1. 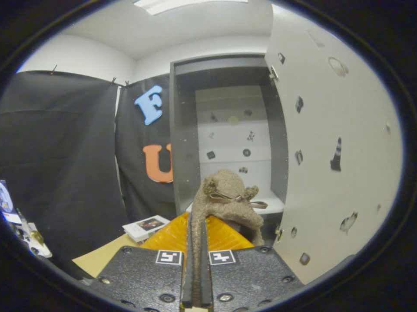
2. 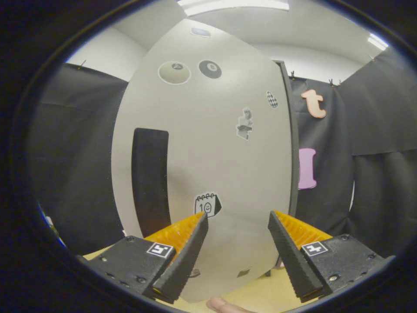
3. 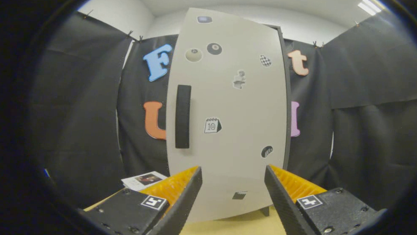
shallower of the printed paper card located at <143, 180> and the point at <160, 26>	The printed paper card located at <143, 180>.
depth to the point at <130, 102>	98.4cm.
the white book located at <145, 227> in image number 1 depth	57.5cm.
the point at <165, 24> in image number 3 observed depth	146.6cm.
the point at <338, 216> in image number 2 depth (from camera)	52.6cm.
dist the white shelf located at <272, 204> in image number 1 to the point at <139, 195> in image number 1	92.9cm.
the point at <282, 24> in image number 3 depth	111.7cm.
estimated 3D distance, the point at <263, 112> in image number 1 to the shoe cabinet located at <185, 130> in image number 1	39.7cm.
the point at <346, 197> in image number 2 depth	52.5cm.
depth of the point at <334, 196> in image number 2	56.7cm.
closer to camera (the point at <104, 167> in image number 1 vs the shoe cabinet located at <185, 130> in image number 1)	The shoe cabinet located at <185, 130> in image number 1.
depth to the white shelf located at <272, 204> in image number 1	42.3cm.
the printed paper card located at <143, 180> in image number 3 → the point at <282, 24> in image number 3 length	209.6cm.
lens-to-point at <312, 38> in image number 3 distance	102.4cm.
